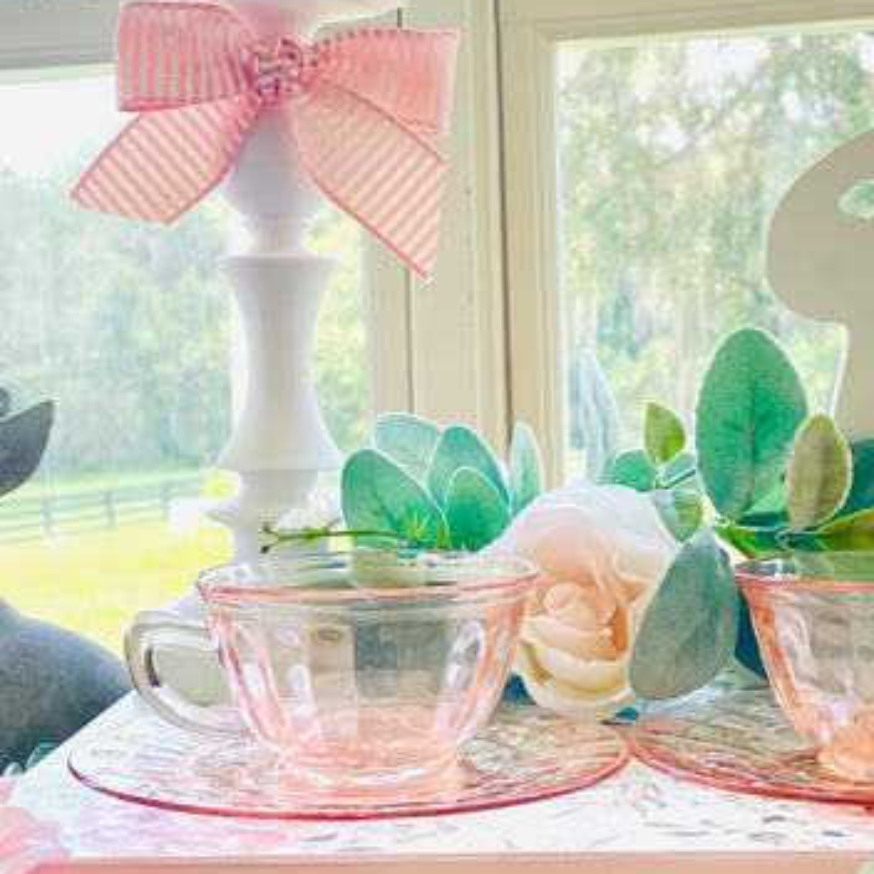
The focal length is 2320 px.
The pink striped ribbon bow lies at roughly 75.6 cm from the camera.
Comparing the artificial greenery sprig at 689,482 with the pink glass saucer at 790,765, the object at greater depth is the artificial greenery sprig.
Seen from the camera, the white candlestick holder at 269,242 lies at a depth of 76.2 cm.
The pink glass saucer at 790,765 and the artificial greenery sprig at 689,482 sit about 12.9 cm from each other.
